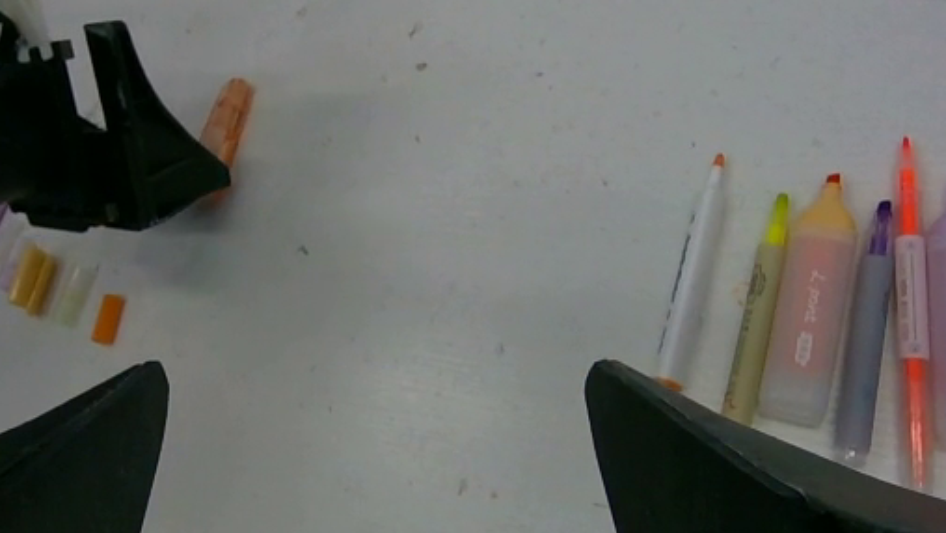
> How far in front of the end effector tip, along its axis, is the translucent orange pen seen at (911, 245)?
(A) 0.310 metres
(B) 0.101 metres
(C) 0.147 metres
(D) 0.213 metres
B
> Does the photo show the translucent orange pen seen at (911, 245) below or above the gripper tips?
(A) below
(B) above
B
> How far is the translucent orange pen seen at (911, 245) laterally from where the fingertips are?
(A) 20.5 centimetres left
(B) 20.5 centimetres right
B
